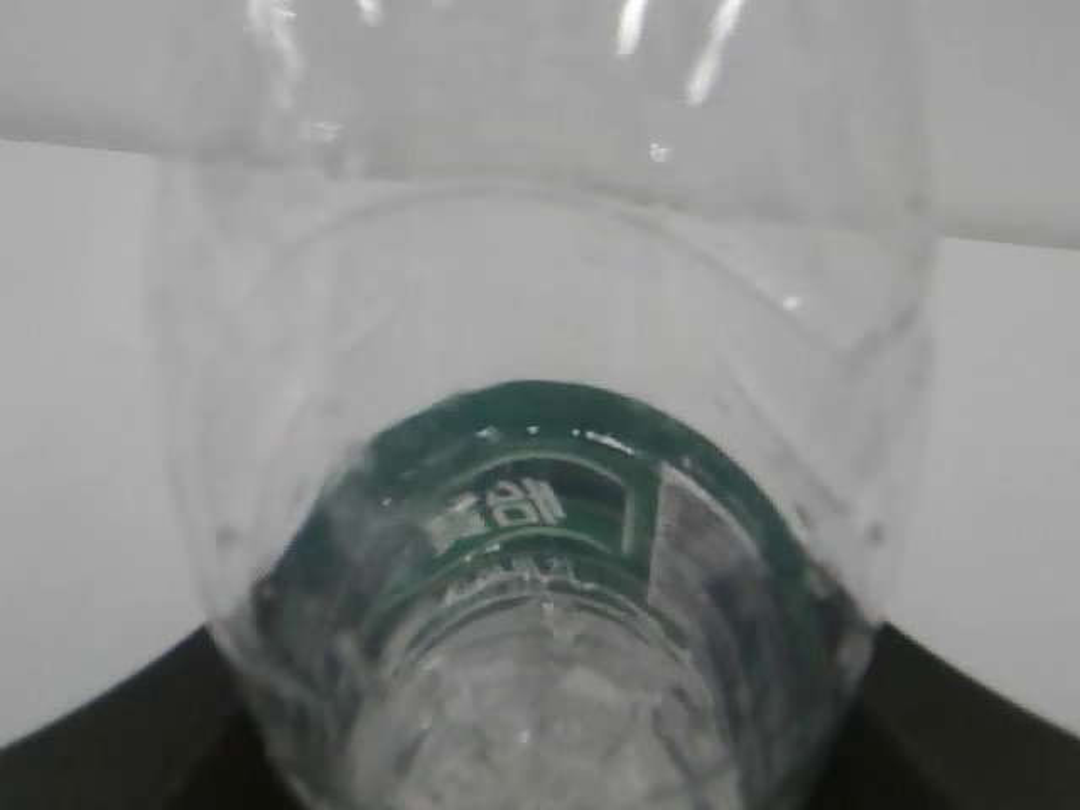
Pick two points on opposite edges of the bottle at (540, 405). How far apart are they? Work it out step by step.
Physical size ≈ 23.5 cm
Opposite edges: (167, 405), (920, 405)
Apparent size = 920 - 167 = 753 px
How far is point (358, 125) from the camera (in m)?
0.364
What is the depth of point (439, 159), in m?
0.370
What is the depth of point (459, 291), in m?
0.301
